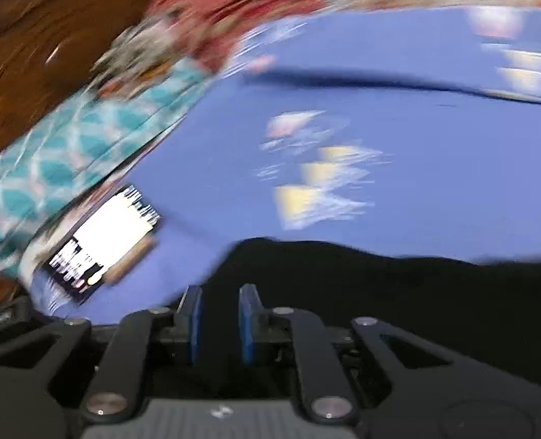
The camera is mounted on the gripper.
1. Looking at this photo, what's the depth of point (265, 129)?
Estimated at 0.679 m.
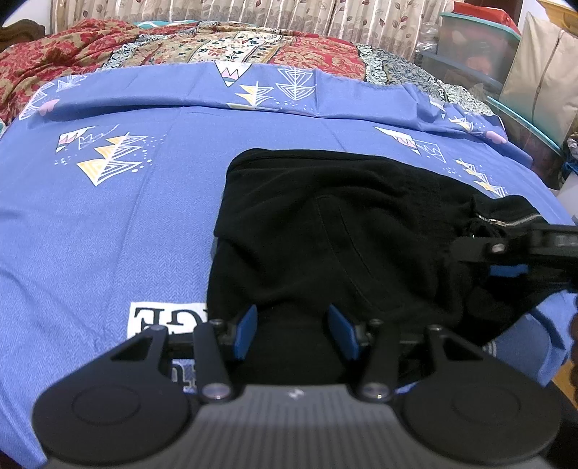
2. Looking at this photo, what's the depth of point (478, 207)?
Estimated at 0.268 m.
